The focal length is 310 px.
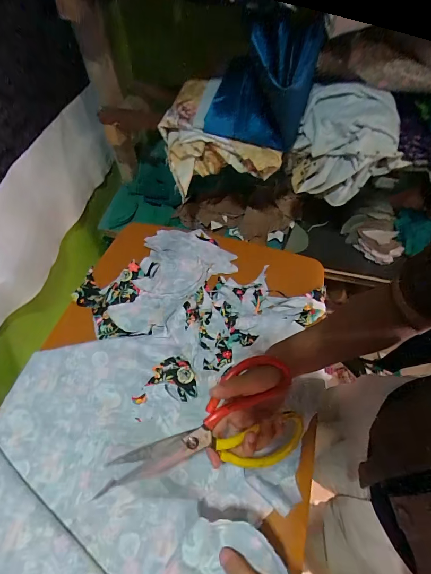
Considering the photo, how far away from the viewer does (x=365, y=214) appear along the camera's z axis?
0.798 metres

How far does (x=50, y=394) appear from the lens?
0.509 meters

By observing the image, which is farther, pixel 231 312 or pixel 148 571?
pixel 231 312

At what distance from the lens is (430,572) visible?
0.253m

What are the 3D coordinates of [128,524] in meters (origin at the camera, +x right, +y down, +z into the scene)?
(-0.115, 0.315, 0.412)

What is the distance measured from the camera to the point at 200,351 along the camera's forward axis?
54.0 cm

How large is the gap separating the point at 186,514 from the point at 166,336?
261 millimetres

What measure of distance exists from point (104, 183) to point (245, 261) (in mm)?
539

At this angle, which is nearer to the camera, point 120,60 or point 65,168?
point 120,60

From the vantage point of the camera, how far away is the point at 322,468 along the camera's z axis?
50.2 centimetres

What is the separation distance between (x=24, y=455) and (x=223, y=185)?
28.84 inches

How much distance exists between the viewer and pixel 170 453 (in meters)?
0.322

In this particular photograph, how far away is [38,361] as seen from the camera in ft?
1.742

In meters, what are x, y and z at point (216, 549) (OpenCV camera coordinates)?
(0.001, 0.253, 0.300)

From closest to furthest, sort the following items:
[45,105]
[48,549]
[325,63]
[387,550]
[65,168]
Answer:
[387,550] < [48,549] < [325,63] < [45,105] < [65,168]

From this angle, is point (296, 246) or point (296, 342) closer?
point (296, 342)

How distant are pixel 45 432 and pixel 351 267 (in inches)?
28.17

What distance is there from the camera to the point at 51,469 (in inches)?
17.82

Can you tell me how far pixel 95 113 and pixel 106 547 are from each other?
2.744 feet

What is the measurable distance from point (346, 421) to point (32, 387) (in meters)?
0.507

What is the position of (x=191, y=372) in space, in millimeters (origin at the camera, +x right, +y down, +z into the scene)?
(-40, 143, 516)

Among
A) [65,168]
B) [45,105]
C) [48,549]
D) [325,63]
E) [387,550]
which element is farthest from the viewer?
[65,168]

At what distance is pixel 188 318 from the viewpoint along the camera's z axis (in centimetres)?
57.0
